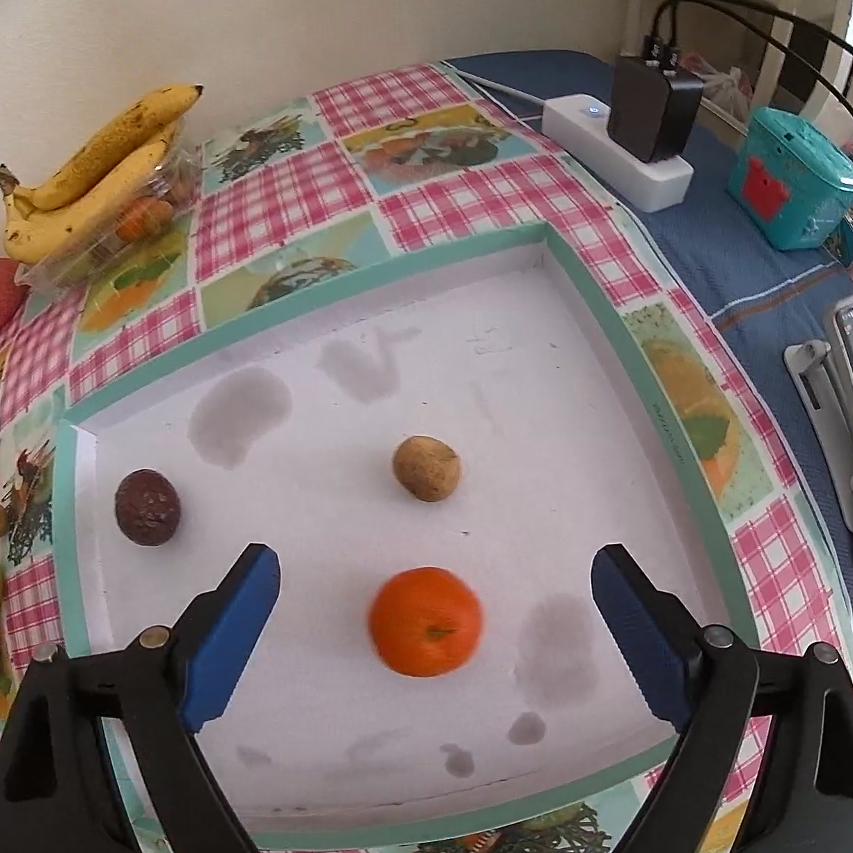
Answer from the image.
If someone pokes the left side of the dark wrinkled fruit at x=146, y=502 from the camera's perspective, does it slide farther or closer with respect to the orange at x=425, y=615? Closer.
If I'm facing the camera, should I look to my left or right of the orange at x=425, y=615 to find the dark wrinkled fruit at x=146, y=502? Right.
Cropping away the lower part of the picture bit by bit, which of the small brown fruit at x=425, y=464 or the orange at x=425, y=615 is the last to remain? The small brown fruit.
